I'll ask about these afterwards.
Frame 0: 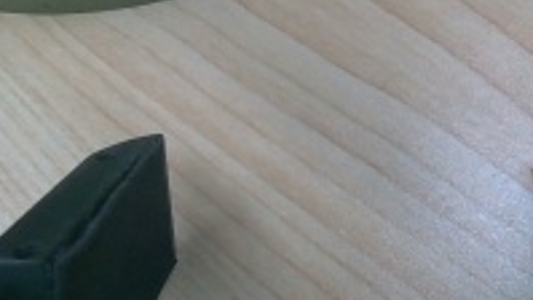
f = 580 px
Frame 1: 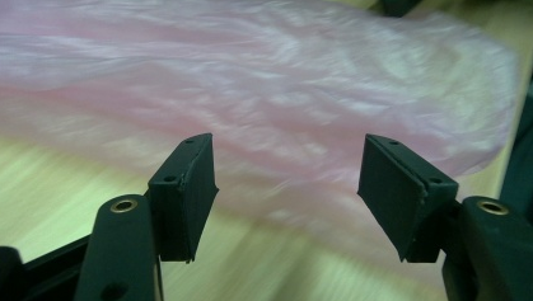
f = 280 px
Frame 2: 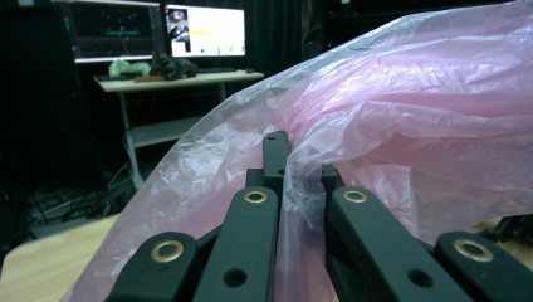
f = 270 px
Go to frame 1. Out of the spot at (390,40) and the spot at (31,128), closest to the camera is the spot at (31,128).
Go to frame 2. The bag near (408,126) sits 11.2 cm from the camera.
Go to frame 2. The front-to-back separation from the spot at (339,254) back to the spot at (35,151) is 147.9 cm.
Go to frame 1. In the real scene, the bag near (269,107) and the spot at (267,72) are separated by 3.1 cm, point to point.
